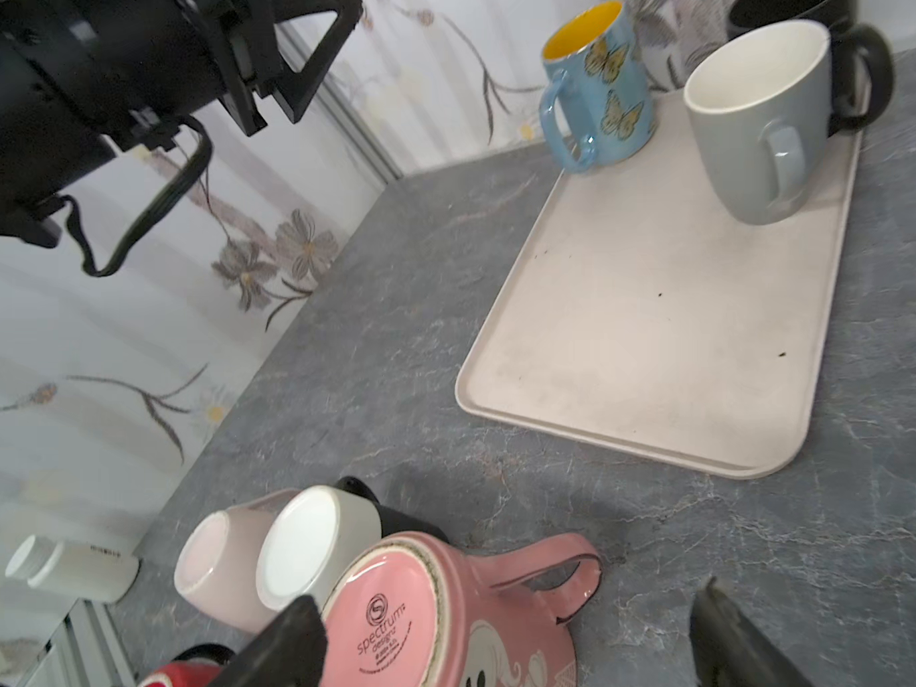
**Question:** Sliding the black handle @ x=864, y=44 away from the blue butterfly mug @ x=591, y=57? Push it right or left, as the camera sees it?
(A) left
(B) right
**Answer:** (B) right

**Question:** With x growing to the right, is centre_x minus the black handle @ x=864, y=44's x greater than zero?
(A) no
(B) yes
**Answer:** (A) no

